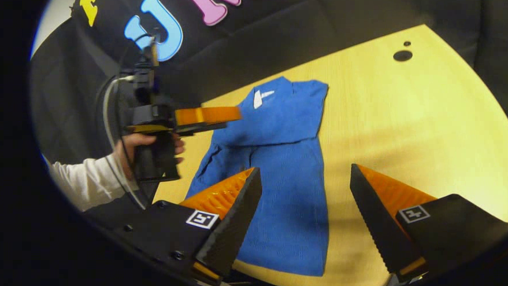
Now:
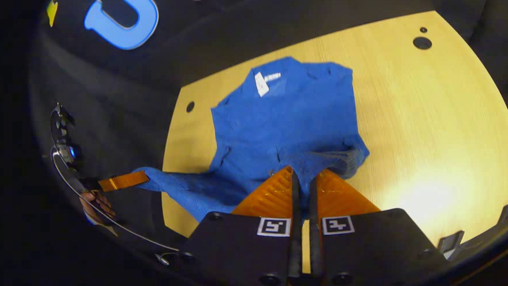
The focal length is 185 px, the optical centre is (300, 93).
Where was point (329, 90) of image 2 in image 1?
[304, 101]
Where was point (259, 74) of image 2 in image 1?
[258, 92]
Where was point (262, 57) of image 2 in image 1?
[266, 78]
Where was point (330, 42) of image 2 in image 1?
[320, 63]
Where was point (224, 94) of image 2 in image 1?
[231, 107]
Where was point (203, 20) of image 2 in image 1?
[217, 43]
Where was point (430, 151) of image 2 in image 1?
[391, 151]
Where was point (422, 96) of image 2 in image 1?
[390, 100]
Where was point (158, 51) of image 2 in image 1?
[182, 66]
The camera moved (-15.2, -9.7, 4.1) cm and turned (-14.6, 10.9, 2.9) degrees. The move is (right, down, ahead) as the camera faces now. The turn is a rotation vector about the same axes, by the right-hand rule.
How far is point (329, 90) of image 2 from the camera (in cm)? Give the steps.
In image 1: (304, 101)
Lens distortion: small
Without the rotation = (304, 101) rotated by (14.6, -10.9, -2.9) degrees = (267, 54)
Parallax in x = 267 − 329 = -62 px
Pixels from centre = 267 − 300 = -33 px
Depth = (focal length × move right − pixels from centre × move ahead) / parallax = (185 × (-15.2) − (-33) × 4.1) / (-62) = (-2812 − (-135.3)) / (-62) = -2676.7 / (-62) = 43.2 cm
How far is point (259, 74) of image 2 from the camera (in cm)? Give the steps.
In image 1: (258, 92)
Lens distortion: small
Without the rotation = (258, 92) rotated by (14.6, -10.9, -2.9) degrees = (215, 45)
Parallax in x = 215 − 259 = -44 px
Pixels from centre = 215 − 300 = -85 px
Depth = (focal length × move right − pixels from centre × move ahead) / parallax = (185 × (-15.2) − (-85) × 4.1) / (-44) = (-2812 − (-348.5)) / (-44) = -2463.5 / (-44) = 56.0 cm
